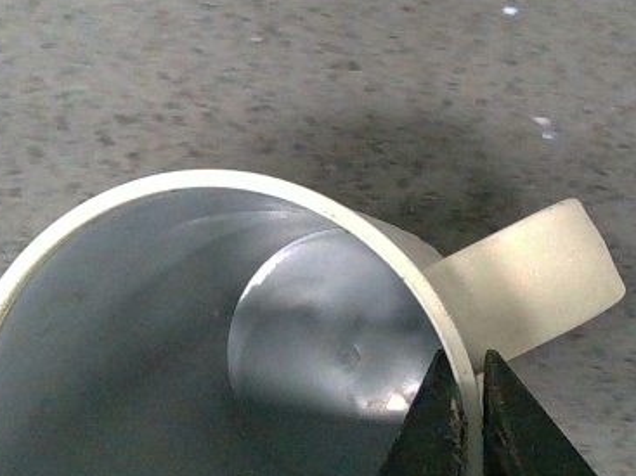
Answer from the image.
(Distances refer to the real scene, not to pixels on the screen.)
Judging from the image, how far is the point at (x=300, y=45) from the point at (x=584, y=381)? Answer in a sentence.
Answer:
The distance of the point at (x=300, y=45) from the point at (x=584, y=381) is about 132 mm.
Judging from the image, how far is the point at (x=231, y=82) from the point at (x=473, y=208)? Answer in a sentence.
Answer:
The distance of the point at (x=231, y=82) from the point at (x=473, y=208) is about 82 mm.
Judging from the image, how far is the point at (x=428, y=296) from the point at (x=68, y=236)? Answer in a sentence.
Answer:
The distance of the point at (x=428, y=296) from the point at (x=68, y=236) is about 51 mm.
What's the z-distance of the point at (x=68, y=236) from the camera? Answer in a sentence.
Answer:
Measured from the camera, the point at (x=68, y=236) is 100 mm away.
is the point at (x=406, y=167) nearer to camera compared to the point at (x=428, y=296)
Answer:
No.
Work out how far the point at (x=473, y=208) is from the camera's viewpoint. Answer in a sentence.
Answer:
The z-distance from the camera to the point at (x=473, y=208) is 203 mm.
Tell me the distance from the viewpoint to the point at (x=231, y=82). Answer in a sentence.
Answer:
From where the picture was taken, the point at (x=231, y=82) is about 211 mm away.
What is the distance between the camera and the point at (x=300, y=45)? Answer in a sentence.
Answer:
The camera's distance to the point at (x=300, y=45) comes out to 209 mm.
